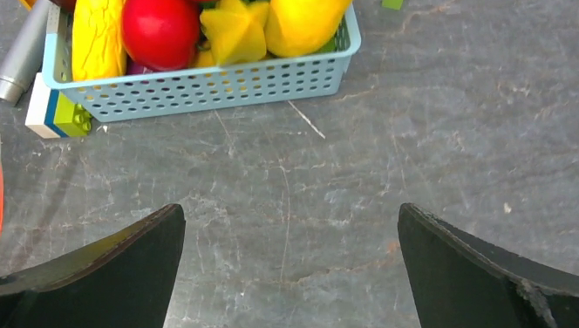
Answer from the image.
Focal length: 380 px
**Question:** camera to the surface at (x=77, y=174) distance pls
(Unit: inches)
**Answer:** 15.6 inches, roughly.

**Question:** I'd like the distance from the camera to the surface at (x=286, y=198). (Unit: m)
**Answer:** The depth is 0.385 metres.

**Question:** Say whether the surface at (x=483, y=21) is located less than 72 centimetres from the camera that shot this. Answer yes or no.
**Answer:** Yes.

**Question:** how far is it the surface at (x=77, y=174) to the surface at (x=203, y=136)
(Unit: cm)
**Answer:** approx 13.7 centimetres

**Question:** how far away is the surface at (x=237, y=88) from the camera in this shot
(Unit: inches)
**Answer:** The surface at (x=237, y=88) sits about 15.1 inches away.

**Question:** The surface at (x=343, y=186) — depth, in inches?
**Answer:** The depth is 15.3 inches.

